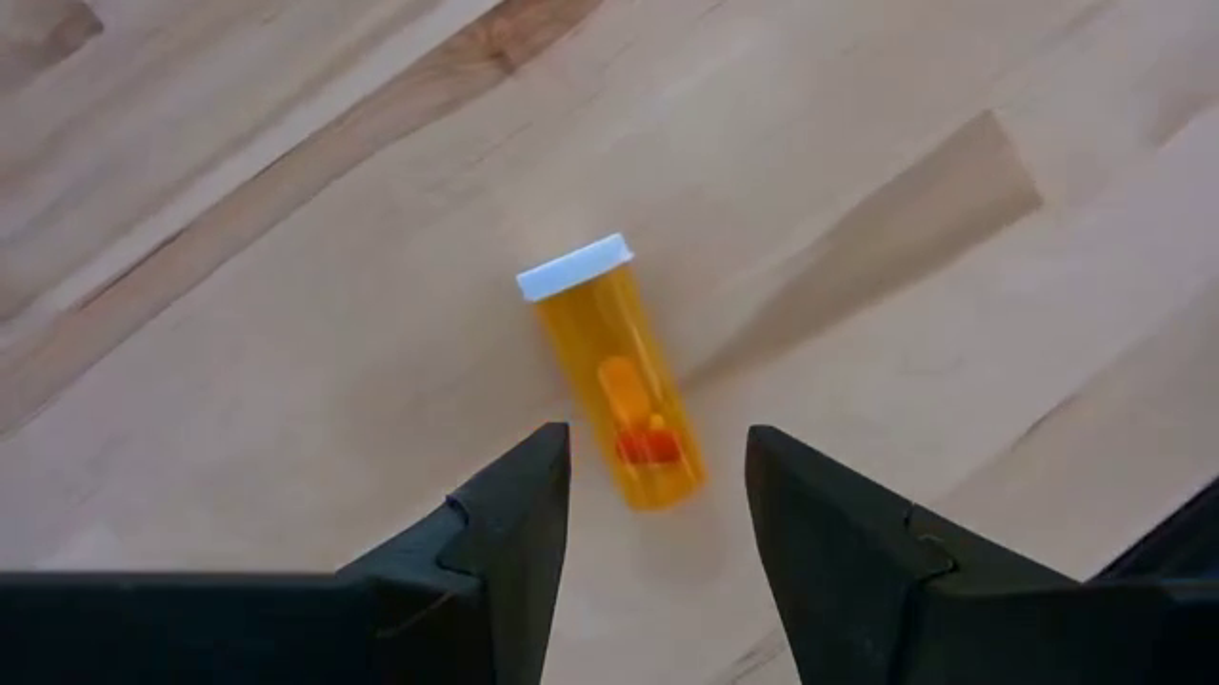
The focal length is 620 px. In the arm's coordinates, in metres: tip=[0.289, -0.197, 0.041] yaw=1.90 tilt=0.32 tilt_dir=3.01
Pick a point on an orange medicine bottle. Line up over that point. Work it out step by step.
Orange medicine bottle: pixel (614, 371)
Spot straight below the gripper: (630, 414)
Gap right in the image ≈ -0.004 m
Gap up in the image ≈ 0.011 m
Image right, in the arm's axes = (cos(yaw), sin(yaw)) = (cos(1.90), sin(1.90)) = (-0.323, 0.946)
Image up, in the arm's axes = (-sin(yaw), cos(yaw)) = (-0.946, -0.323)
Move = gap right × image right + gap up × image up = -0.004 × (-0.323, 0.946) + 0.011 × (-0.946, -0.323) = (-0.009, -0.007) m
New position = tip + move = (0.289, -0.197) + (-0.009, -0.007) = (0.280, -0.204) m
Length of the move = √((-0.009)² + (-0.007)²) = 0.011 m
Lined up to begin with (within 0.02 m)? 0.011 < 0.02, so yes
